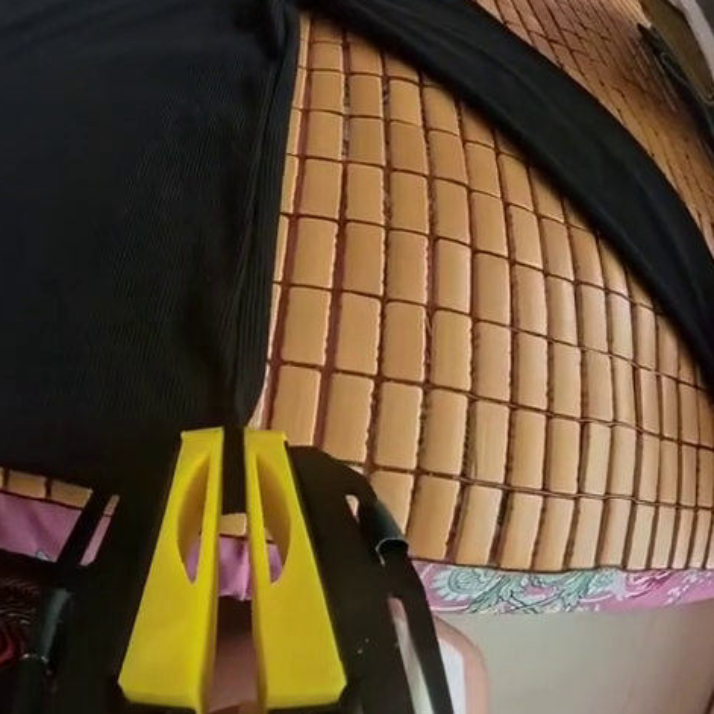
closer to camera (point x=463, y=285 vs point x=109, y=588) - point x=109, y=588
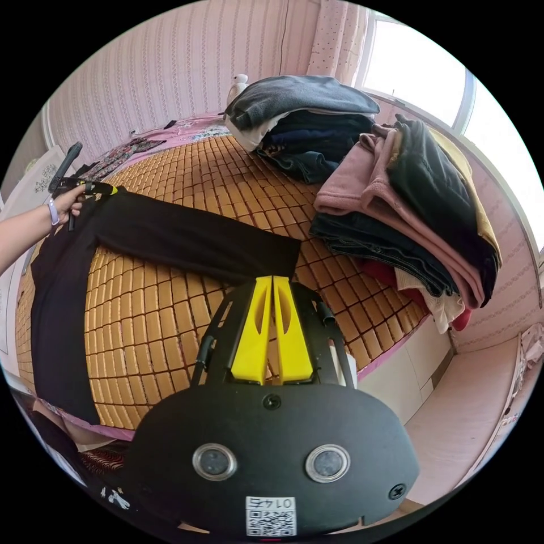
closer to camera (point x=229, y=260 vs point x=176, y=339) - point x=176, y=339
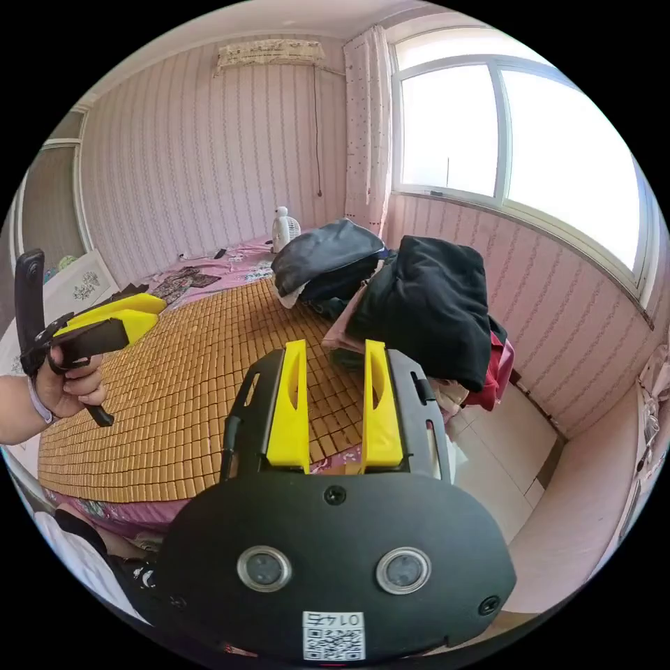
closer to camera (point x=170, y=274 vs point x=413, y=294) - point x=413, y=294
